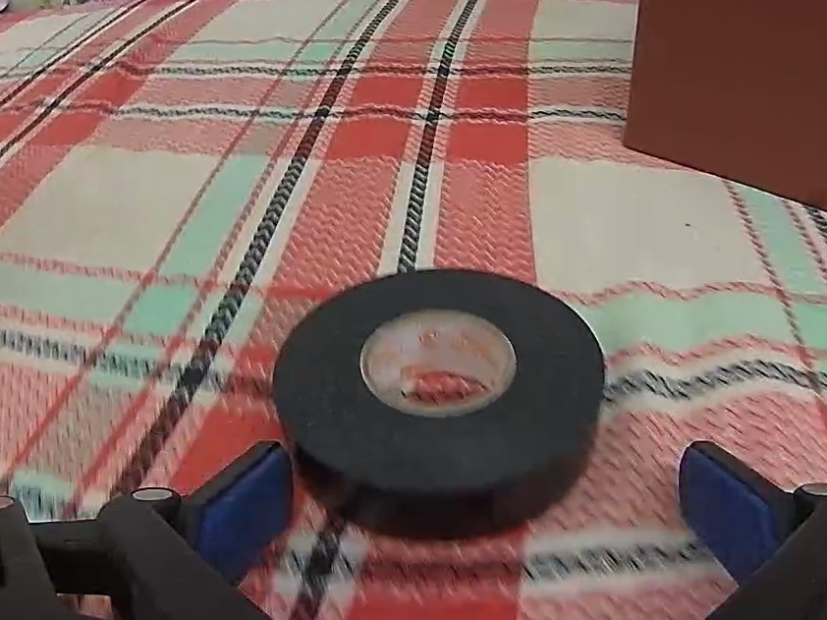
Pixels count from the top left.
Now find how far the plaid cloth located at x=62, y=319 is from the black tape roll located at x=504, y=372. Report lengths in centimetres. Digits only. 13.7
Quick one: depth of the plaid cloth located at x=62, y=319 (centimetres)? Digits only. 19.3
How wide must the gripper open to fit around the black tape roll located at x=504, y=372 (centimetres)? Digits only. 7.0
please estimate depth for the black tape roll located at x=504, y=372
Report lengths in centimetres. Digits only. 16.3
